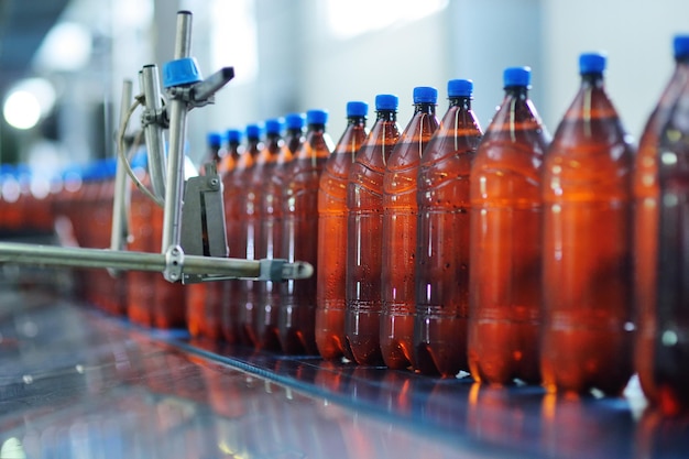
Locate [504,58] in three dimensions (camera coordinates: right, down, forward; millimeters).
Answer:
(753, -802, 4363)

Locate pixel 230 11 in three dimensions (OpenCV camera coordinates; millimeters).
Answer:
(-942, -1803, 7676)

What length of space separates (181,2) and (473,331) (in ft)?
9.41

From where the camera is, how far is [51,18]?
17.4ft

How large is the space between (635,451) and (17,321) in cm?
246

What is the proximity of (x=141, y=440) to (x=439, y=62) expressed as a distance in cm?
372

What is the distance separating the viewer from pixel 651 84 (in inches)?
136

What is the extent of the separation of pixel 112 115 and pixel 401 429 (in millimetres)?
6202

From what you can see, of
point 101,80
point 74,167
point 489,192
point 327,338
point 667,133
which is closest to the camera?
point 667,133

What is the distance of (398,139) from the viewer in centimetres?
160

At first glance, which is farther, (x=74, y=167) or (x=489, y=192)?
(x=74, y=167)

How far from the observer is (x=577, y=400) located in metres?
1.22

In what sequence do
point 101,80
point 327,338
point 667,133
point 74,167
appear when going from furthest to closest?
point 101,80 > point 74,167 > point 327,338 > point 667,133

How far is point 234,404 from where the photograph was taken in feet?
4.54

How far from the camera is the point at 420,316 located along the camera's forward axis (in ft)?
4.94

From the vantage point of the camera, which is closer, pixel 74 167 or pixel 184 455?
pixel 184 455

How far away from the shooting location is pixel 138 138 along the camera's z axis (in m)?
2.03

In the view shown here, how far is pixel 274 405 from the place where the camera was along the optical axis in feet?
4.41

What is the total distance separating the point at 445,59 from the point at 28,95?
4.52 m

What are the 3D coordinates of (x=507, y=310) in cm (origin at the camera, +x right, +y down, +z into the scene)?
(24, 12, 136)

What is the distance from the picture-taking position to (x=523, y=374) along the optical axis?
1.37 meters

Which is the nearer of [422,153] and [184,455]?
[184,455]

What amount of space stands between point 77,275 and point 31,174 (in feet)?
3.06
